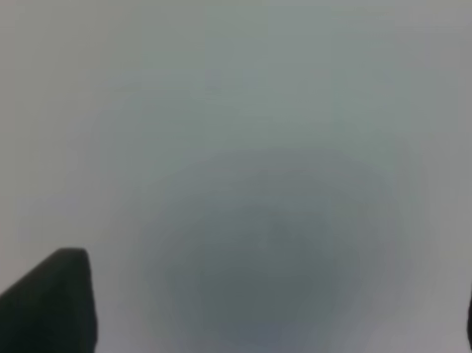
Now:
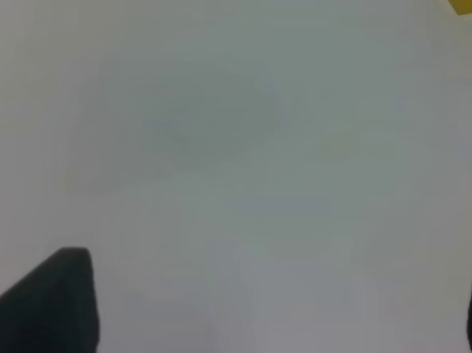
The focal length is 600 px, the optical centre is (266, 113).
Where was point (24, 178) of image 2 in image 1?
[125, 264]
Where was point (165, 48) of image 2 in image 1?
[257, 94]
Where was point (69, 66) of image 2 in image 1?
[156, 120]
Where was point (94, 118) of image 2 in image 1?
[188, 189]
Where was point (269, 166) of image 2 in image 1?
[375, 255]
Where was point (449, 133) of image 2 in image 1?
out of view
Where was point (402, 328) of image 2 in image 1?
out of view
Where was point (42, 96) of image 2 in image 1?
[132, 160]
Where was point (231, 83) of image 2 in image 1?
[331, 143]
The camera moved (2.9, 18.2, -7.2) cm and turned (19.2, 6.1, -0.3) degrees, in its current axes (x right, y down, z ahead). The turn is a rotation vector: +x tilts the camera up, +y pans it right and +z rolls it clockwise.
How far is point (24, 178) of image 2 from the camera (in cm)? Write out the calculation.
Same point in image 1: (125, 264)
Lens distortion: small
Corrected for the turn = (125, 264) rotated by (-19.2, -6.1, 0.3) degrees = (24, 517)
Parallax in y = 517 − 178 = 339 px
Pixels from centre = 517 − 113 = 404 px
Depth = (focal length × move down − pixels from centre × move ahead) ÷ parallax = (600 × 18.2 − 404 × (-7.2)) ÷ 339 = (10920 − (-2908.8)) ÷ 339 = 13828.8 ÷ 339 = 40.8 cm
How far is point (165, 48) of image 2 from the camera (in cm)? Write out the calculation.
Same point in image 1: (257, 94)
Lens distortion: small
Corrected for the turn = (257, 94) rotated by (-19.2, -6.1, 0.3) degrees = (190, 301)
Parallax in y = 301 − 48 = 253 px
Pixels from centre = 301 − 113 = 188 px
Depth = (focal length × move down − pixels from centre × move ahead) ÷ parallax = (600 × 18.2 − 188 × (-7.2)) ÷ 253 = (10920 − (-1353.6)) ÷ 253 = 12273.6 ÷ 253 = 48.5 cm
